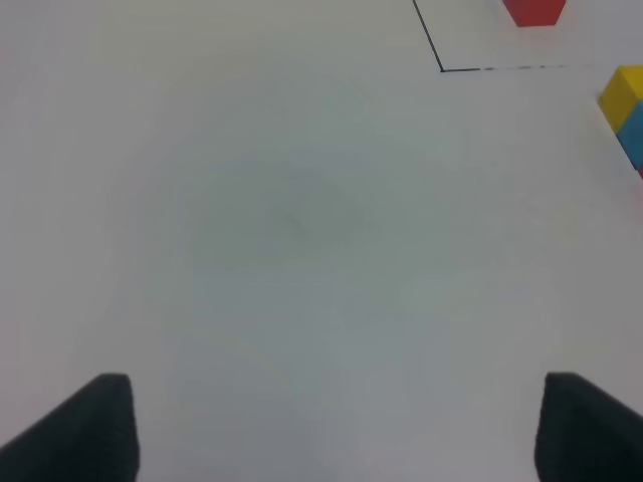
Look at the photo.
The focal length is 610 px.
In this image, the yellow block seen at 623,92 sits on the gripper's right.
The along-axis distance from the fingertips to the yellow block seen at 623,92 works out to 36.6cm.
